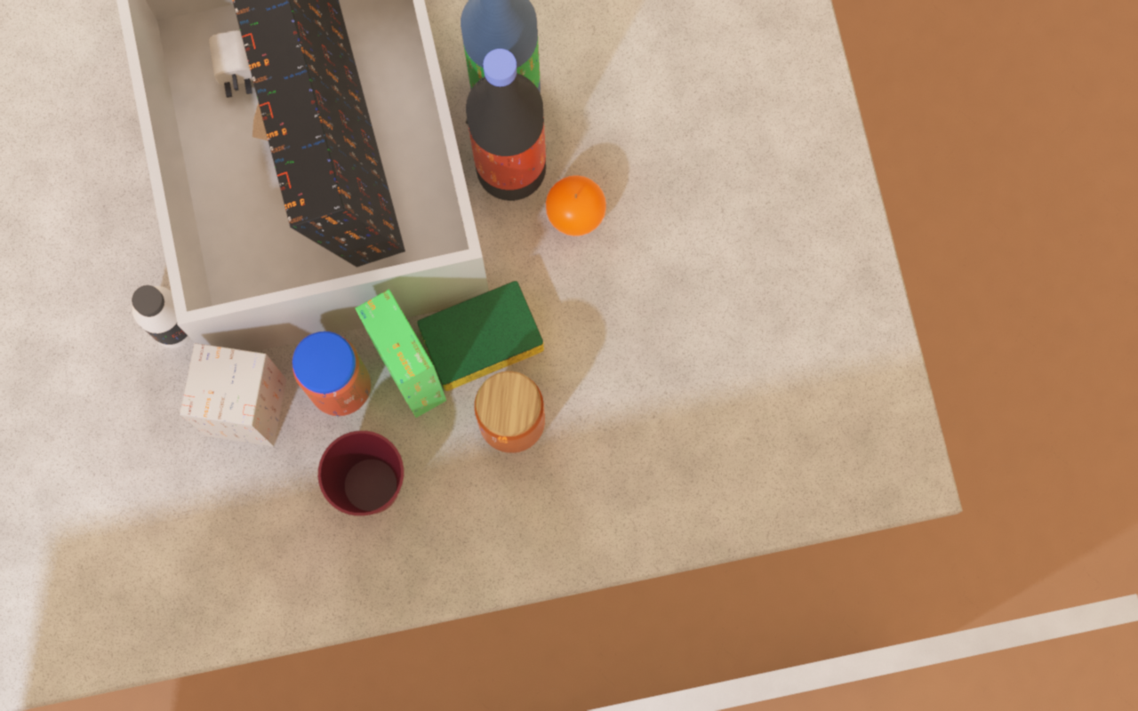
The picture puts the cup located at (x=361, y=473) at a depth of 184 centimeters.
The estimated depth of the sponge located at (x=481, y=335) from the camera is 183 centimeters.
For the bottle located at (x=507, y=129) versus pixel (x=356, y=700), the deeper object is pixel (x=356, y=700).
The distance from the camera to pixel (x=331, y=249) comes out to 173 centimeters.
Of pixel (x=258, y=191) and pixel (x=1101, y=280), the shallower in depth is pixel (x=258, y=191).
